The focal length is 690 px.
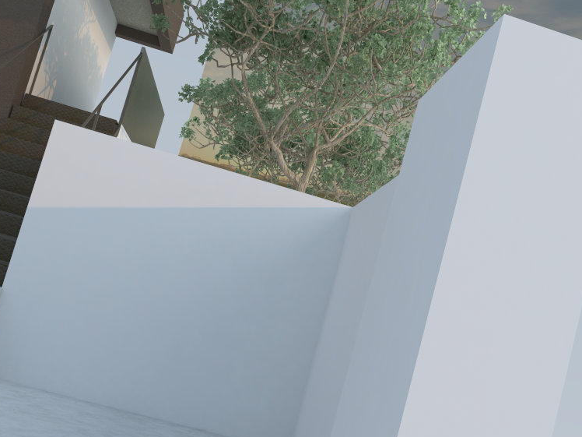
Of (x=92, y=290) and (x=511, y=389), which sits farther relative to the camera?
(x=92, y=290)

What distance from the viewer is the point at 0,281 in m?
6.03

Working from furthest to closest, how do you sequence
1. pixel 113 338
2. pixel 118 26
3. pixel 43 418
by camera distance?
pixel 118 26
pixel 113 338
pixel 43 418

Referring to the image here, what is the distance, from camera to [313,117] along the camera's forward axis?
31.0 ft

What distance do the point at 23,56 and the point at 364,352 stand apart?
6871 mm

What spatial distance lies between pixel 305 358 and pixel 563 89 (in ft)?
13.8

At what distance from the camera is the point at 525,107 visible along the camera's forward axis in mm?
2226

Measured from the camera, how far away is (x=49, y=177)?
601 centimetres

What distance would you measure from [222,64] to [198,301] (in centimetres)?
1610

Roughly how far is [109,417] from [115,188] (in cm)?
194

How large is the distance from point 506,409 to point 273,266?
13.4ft

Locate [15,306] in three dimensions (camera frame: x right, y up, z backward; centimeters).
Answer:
(-232, -75, -585)

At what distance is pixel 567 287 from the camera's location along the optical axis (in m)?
2.17

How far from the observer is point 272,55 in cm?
822

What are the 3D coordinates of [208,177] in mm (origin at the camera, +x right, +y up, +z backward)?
(-726, 355, -6150)

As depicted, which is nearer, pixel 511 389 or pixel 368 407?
pixel 511 389

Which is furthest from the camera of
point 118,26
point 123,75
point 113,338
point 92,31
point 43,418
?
point 118,26

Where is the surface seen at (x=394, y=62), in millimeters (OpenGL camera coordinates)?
(1158, 1740, -7779)

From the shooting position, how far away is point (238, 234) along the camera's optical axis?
6114mm

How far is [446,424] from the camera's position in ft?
6.81

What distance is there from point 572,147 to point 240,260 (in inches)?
163

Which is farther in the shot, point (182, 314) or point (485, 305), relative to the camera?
point (182, 314)

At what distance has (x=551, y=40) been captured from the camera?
2.26 m
